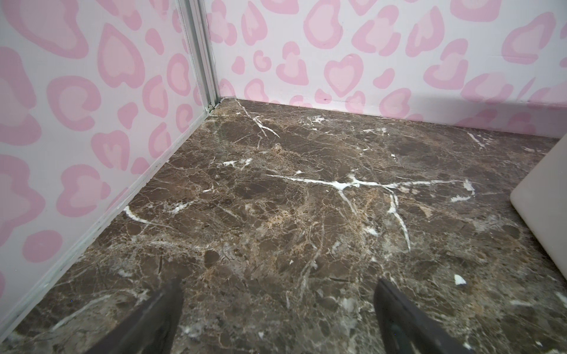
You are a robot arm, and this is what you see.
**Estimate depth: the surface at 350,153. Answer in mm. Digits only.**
314

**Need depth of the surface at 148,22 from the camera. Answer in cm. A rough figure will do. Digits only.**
31

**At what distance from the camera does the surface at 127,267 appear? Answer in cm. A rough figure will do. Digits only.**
20

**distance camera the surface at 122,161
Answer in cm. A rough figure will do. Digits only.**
31

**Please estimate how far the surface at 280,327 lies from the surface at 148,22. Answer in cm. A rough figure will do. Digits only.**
42

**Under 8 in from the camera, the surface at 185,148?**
no

